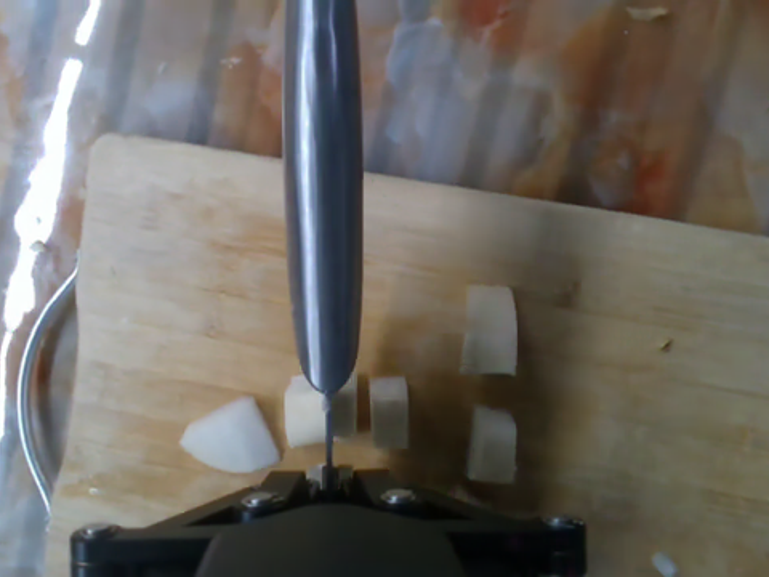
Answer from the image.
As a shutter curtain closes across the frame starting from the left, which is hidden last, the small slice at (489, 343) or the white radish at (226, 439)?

the small slice

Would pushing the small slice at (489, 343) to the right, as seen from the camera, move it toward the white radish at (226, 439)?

no

